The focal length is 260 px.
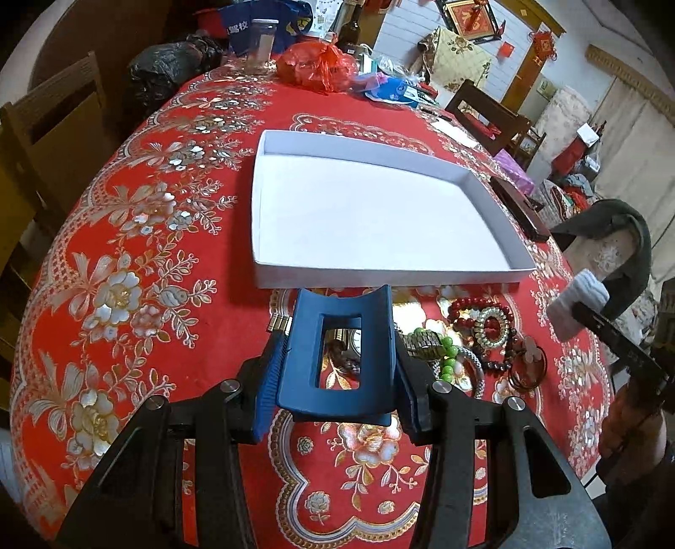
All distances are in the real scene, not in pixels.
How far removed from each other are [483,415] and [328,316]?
0.081m

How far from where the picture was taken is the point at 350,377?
0.572 feet

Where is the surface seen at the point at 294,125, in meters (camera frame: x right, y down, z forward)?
(-0.064, -0.245, 0.368)

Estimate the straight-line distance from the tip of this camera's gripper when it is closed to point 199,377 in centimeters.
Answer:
9.6

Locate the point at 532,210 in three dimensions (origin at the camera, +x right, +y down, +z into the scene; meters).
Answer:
(0.418, -0.139, 0.418)

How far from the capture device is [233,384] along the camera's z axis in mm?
74

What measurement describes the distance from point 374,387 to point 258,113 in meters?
0.455

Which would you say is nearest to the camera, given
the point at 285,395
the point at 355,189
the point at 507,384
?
the point at 285,395

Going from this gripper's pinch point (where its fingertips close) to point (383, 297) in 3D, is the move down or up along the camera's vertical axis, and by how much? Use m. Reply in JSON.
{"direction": "up", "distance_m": 0.026}

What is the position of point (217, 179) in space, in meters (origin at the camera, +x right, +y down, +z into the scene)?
(-0.129, -0.108, 0.254)

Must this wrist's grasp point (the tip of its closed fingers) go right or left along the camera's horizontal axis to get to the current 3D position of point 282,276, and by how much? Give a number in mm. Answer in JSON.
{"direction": "left", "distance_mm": 37}

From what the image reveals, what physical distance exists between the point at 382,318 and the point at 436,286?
0.155 metres

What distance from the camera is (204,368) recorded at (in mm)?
152

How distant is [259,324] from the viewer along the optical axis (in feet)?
0.592

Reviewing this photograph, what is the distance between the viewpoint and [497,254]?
1.004ft

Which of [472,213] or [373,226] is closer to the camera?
[373,226]

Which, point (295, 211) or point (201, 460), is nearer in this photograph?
point (201, 460)

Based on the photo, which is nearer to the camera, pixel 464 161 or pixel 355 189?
pixel 355 189

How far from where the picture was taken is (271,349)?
96mm

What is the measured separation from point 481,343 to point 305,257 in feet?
0.581

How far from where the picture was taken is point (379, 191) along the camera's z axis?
0.306m

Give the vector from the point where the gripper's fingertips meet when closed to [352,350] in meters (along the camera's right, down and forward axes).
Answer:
(0.013, 0.016, 0.043)

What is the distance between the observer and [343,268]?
18.6 cm

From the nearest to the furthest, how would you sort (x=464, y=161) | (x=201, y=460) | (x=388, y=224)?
(x=201, y=460), (x=388, y=224), (x=464, y=161)

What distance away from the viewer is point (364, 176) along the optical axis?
1.042 ft

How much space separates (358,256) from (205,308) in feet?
0.456

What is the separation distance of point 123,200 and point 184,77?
0.638 m
